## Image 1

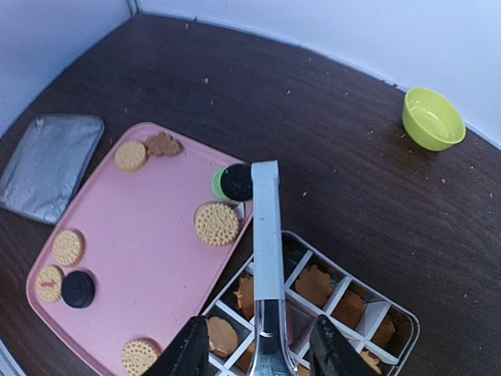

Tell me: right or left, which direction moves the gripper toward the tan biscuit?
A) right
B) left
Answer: B)
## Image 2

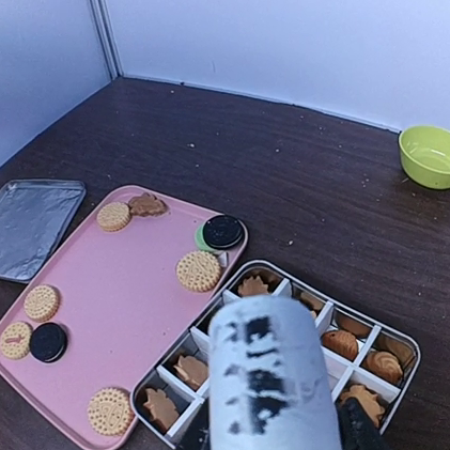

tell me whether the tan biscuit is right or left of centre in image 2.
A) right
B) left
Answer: B)
